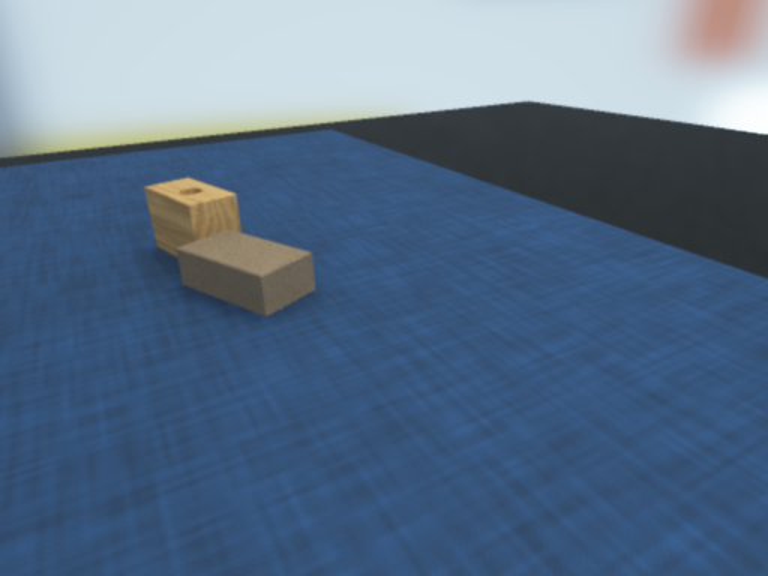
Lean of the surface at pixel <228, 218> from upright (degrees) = 0
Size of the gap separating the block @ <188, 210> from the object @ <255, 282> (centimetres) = 0.6
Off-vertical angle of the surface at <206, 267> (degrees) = 1
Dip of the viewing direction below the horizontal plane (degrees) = 26
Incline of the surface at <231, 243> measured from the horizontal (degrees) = 0
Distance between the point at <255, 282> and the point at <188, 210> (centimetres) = 8.2
